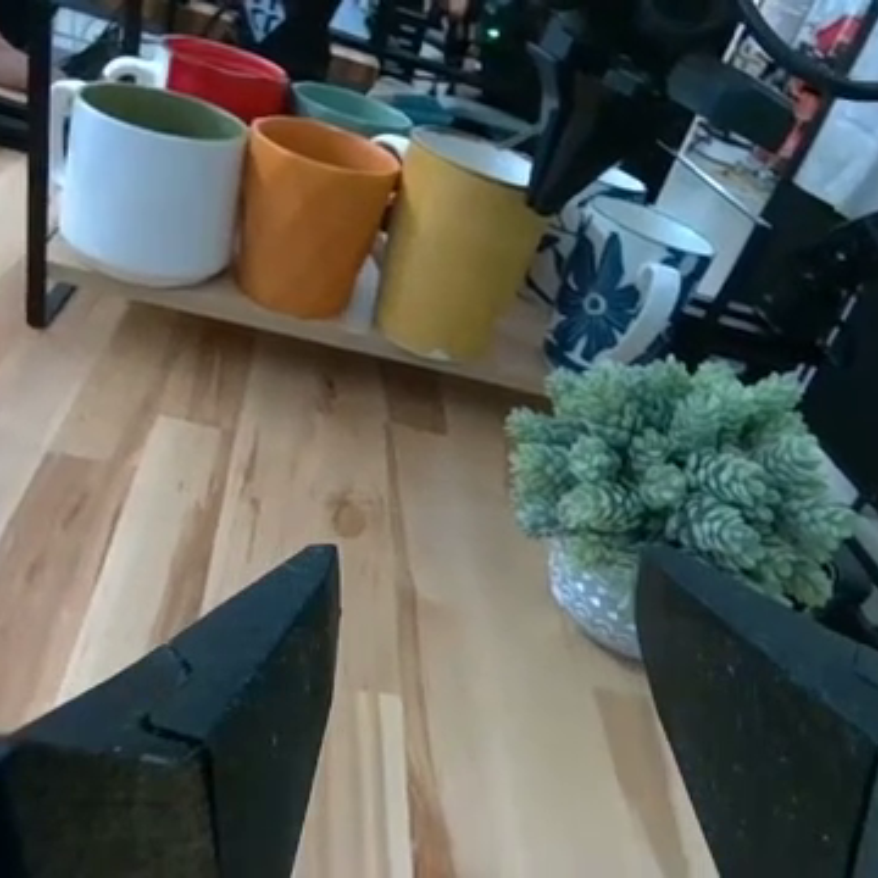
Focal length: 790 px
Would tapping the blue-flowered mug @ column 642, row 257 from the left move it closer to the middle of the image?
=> no
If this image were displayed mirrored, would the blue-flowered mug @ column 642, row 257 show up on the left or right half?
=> left
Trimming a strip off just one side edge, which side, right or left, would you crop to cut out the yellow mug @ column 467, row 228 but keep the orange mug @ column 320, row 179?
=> right
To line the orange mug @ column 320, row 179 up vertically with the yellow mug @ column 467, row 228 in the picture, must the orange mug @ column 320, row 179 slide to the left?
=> no
